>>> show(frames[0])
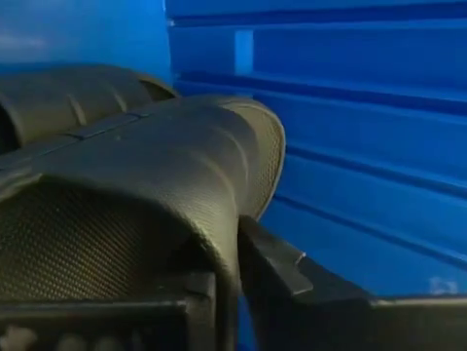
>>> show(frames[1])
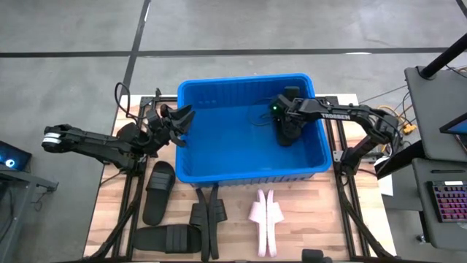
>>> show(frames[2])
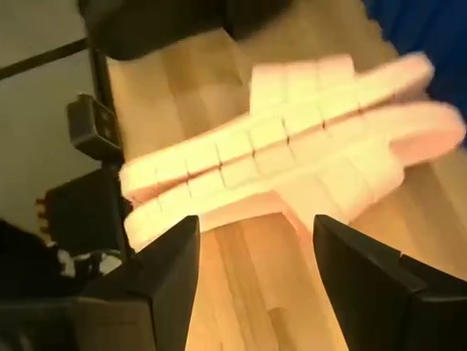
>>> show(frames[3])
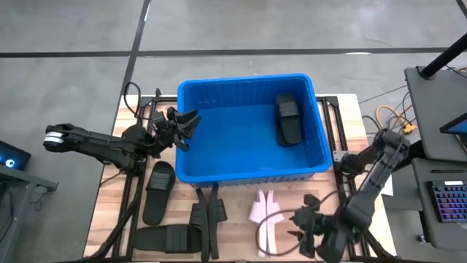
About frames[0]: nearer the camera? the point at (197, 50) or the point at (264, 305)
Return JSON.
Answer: {"value": "point at (264, 305)"}
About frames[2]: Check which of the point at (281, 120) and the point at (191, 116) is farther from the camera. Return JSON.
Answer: {"value": "point at (191, 116)"}
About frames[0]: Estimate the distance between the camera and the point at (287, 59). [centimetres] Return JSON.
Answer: {"value_cm": 14.9}
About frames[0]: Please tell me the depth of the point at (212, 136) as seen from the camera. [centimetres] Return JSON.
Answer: {"value_cm": 10.5}
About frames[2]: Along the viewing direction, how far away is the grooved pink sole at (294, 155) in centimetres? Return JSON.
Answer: {"value_cm": 19.9}
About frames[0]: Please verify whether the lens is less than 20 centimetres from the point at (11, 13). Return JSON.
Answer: {"value": true}
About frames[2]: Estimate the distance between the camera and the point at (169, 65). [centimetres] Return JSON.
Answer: {"value_cm": 34.5}
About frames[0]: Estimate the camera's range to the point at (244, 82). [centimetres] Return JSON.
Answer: {"value_cm": 16.6}
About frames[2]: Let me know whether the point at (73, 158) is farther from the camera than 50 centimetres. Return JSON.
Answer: {"value": true}
